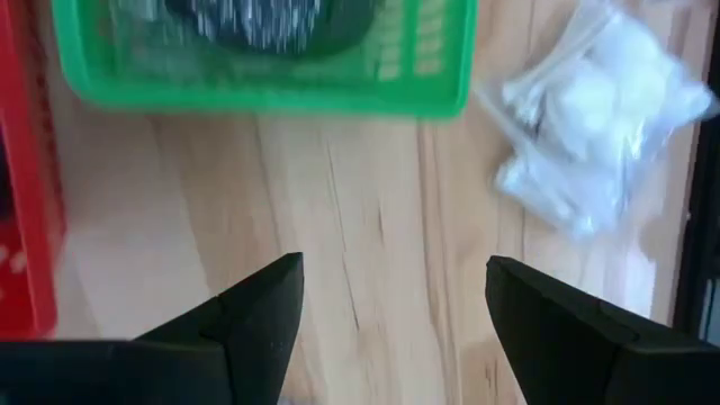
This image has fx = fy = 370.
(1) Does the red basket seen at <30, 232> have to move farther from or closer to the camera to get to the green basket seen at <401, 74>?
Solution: Farther
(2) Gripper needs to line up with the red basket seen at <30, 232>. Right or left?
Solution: Left
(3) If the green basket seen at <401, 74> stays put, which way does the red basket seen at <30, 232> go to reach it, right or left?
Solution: Right
